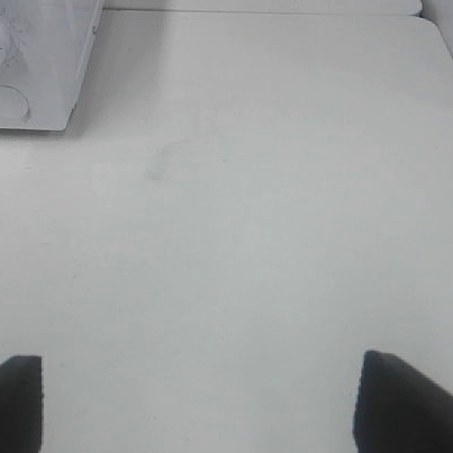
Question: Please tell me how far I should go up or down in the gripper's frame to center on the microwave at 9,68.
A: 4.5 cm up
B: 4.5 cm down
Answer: A

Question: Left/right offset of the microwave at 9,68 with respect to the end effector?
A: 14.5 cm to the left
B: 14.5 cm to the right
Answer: A

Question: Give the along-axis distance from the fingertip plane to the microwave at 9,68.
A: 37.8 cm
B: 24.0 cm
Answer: A

